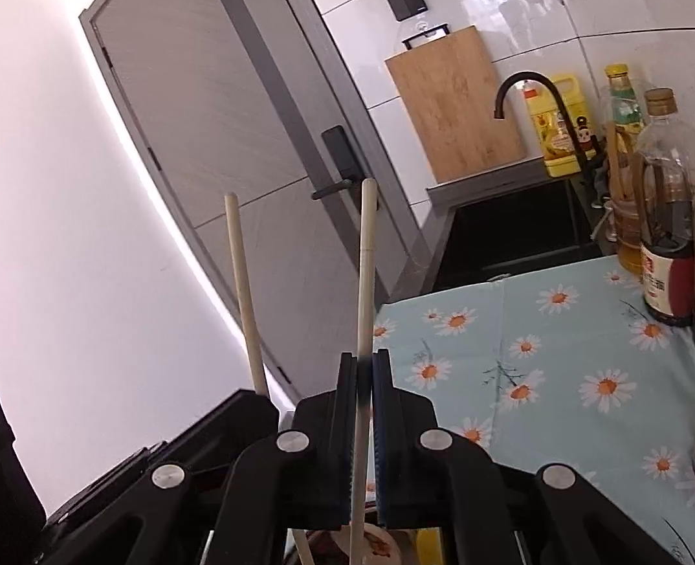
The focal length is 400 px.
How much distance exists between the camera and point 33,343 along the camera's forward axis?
1002mm

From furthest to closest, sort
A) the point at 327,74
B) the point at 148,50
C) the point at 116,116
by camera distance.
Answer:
the point at 116,116
the point at 148,50
the point at 327,74

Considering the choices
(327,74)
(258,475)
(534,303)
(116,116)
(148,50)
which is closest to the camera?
(258,475)

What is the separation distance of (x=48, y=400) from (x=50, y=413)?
0.044 metres

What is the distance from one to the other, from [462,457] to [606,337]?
42.7cm

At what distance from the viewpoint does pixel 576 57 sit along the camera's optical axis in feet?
2.413

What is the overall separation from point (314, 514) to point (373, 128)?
1.092 meters

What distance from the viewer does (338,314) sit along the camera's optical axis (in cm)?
149.3

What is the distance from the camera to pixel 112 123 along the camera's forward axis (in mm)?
1329

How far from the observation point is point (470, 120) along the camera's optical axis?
0.911 metres

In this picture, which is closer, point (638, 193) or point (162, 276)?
point (638, 193)

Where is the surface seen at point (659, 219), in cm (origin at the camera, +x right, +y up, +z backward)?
(32.5, 6.2, -31.7)

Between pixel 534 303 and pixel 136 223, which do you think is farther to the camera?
pixel 136 223

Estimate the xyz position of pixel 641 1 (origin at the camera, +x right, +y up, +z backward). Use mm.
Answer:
(358, 340, -289)

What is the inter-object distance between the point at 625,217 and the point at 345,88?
83.1cm

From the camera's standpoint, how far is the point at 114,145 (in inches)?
52.73

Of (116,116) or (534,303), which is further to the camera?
(116,116)

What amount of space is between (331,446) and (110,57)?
1736 millimetres

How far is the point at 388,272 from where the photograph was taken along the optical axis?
4.291 ft

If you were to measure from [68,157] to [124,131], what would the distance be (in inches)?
10.67

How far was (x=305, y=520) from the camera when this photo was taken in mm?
68

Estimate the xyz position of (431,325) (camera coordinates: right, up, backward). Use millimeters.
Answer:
(127, -67, -596)

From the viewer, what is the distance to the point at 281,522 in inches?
2.47
